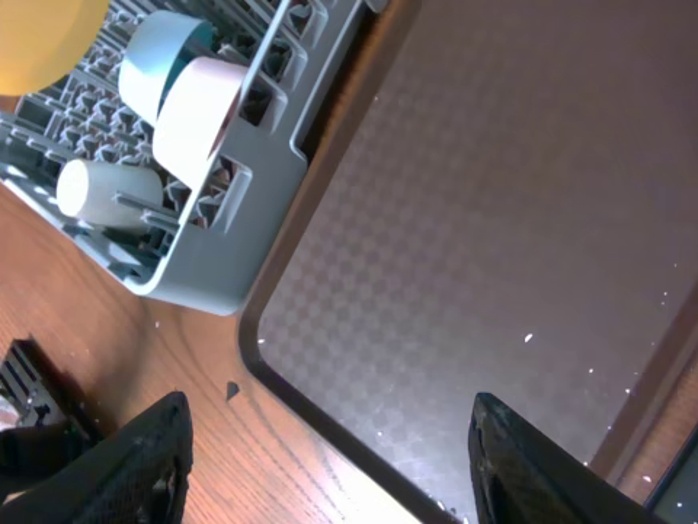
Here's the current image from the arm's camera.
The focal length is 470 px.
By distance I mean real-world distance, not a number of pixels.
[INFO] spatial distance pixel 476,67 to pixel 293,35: 150 mm
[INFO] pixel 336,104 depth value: 439 mm
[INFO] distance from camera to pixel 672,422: 275 mm
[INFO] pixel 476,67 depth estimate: 380 mm
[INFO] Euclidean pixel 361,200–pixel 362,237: 34 mm
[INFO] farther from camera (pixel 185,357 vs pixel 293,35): pixel 185,357
